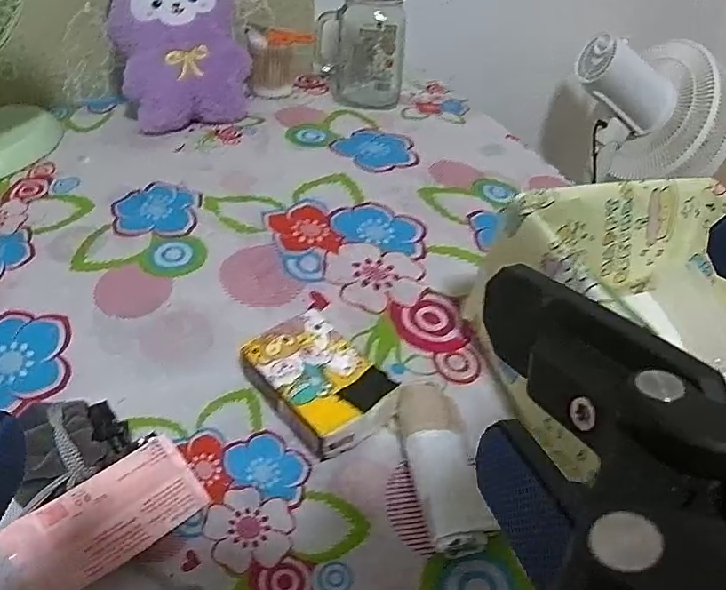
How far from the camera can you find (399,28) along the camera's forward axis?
21.83 inches

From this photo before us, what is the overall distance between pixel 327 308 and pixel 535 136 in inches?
28.92

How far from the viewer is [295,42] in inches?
21.35

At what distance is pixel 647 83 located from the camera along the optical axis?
70.6 centimetres

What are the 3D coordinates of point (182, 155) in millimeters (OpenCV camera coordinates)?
(-168, -133, 486)

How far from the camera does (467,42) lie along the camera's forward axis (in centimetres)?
75.8

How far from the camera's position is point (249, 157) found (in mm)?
491

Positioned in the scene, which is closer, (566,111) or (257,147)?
(257,147)

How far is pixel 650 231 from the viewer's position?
326mm

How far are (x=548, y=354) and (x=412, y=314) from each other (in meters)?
0.263

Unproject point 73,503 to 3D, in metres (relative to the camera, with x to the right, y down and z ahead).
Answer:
(-0.116, 0.090, 0.193)

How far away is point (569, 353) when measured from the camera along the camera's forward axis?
8.3 centimetres

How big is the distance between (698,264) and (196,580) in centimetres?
37.3

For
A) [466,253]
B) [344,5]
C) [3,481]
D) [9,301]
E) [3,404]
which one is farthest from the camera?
[344,5]

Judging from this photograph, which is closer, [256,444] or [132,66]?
[256,444]

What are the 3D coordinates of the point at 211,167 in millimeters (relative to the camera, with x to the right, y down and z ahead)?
(-134, -115, 469)

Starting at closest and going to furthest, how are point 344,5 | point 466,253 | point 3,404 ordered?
point 3,404, point 466,253, point 344,5

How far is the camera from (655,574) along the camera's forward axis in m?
0.040

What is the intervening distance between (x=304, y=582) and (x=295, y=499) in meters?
0.042

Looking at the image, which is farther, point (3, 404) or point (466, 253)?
point (466, 253)

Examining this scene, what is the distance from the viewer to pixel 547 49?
2.688 feet

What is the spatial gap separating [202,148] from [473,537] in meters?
0.425

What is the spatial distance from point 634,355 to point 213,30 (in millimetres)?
549
